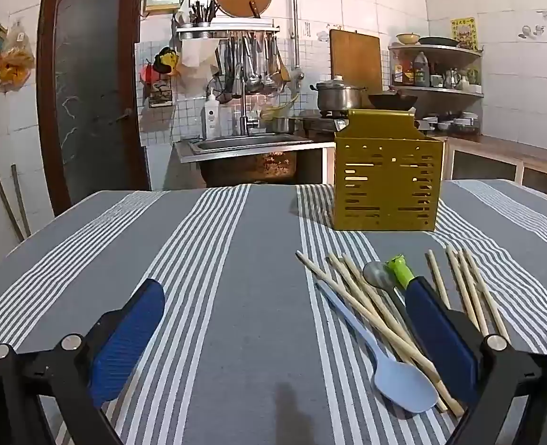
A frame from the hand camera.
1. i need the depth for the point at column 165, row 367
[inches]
About 7.5 in
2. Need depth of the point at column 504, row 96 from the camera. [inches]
About 57.8 in
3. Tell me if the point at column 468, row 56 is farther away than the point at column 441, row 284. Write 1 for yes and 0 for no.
1
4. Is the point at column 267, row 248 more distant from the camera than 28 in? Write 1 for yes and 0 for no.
0
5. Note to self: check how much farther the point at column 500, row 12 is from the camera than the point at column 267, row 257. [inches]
About 33.7 in
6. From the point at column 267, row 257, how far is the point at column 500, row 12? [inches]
About 94.3 in
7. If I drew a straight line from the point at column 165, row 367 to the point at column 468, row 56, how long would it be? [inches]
About 96.7 in
